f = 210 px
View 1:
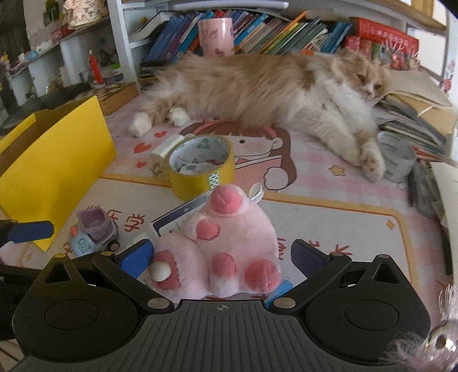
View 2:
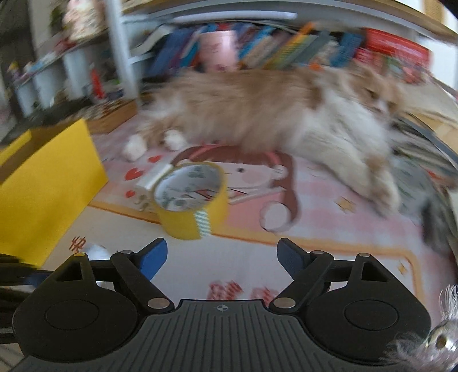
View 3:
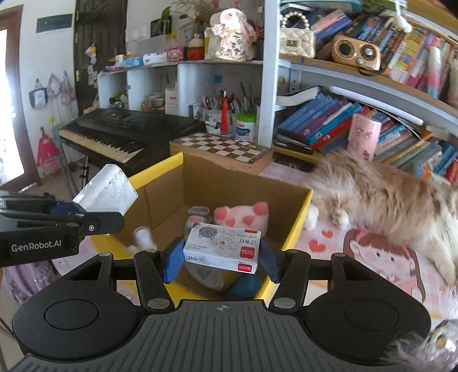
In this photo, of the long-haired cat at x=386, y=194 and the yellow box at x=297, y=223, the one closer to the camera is the yellow box.
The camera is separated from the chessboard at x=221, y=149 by 22.7 inches.
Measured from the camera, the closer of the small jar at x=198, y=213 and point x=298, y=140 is the small jar at x=198, y=213.
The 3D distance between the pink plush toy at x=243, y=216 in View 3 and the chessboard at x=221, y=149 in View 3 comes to 12.5 inches.
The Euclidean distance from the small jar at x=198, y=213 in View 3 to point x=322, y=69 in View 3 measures 22.1 inches.
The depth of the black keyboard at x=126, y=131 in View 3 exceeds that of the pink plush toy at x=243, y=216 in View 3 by 18.2 inches.
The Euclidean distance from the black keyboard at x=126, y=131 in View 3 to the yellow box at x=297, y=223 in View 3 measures 29.8 inches.
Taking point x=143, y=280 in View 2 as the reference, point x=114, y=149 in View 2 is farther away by 13.2 inches.
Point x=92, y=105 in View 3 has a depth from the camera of 66.7 inches.
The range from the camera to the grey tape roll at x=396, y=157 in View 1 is 9.0 inches.
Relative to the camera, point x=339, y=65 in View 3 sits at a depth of 16.2 inches.
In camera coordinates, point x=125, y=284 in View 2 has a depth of 2.5 inches.
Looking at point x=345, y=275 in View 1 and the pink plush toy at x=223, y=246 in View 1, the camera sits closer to point x=345, y=275 in View 1.
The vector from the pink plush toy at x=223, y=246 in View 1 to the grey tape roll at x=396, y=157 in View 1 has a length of 11.0 inches.
